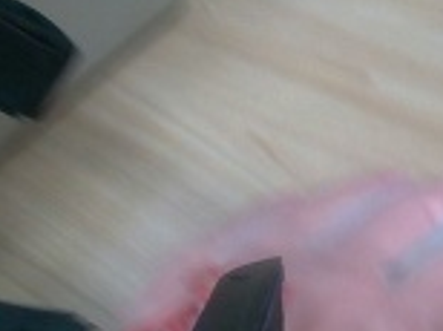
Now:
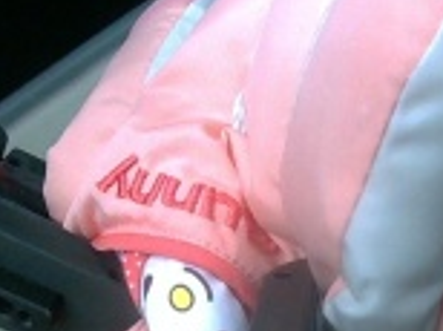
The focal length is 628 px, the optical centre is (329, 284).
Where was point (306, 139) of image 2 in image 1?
out of view
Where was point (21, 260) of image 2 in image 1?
moved
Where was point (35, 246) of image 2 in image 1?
moved
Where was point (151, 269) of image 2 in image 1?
out of view
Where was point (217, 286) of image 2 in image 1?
out of view
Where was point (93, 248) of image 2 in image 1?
moved
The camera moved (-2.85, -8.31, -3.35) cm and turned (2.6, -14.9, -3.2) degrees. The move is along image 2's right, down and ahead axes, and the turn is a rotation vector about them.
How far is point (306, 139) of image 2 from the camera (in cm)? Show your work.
Match in image 1: out of view, so can't triangulate
Depth ≈ 8.7 cm
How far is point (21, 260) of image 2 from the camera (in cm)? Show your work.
Match in image 1: it moved, so can't triangulate
Depth ≈ 9.7 cm
